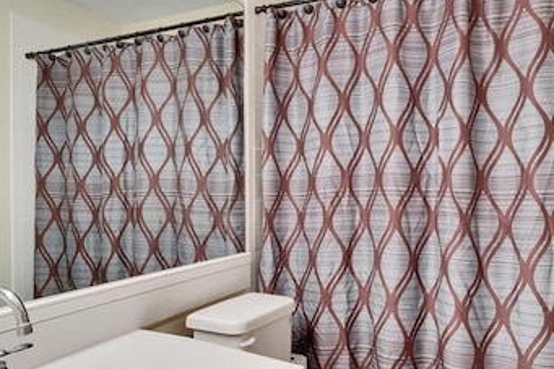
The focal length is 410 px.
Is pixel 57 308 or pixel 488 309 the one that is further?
pixel 488 309

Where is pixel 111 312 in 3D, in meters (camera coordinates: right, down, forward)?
(-0.43, 0.34, 1.08)

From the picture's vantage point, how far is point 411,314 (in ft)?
4.96

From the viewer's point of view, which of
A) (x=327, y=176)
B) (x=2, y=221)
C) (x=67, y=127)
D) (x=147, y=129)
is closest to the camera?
(x=2, y=221)

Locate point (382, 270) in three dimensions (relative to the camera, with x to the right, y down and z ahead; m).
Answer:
(0.40, 0.32, 1.53)

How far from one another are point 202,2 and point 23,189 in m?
0.95

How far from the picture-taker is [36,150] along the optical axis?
103cm

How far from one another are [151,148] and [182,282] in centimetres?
46

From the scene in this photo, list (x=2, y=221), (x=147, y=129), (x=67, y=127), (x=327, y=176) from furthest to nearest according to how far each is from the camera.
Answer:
1. (x=327, y=176)
2. (x=147, y=129)
3. (x=67, y=127)
4. (x=2, y=221)

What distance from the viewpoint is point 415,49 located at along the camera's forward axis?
1.55 m

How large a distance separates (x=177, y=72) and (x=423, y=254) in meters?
1.11

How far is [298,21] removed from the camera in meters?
1.75

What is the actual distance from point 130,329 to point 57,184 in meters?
0.43

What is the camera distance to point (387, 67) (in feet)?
5.14

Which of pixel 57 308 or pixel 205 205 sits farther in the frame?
pixel 205 205

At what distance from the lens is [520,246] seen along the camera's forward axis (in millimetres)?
1366

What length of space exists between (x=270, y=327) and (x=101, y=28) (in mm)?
1051

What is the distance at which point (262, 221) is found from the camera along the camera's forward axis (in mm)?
1788

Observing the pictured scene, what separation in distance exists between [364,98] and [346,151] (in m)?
0.22

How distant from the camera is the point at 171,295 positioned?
128 centimetres

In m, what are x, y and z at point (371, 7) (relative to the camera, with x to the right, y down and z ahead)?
(0.37, -0.68, 1.62)

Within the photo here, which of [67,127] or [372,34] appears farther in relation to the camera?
[372,34]

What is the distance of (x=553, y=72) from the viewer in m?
1.35
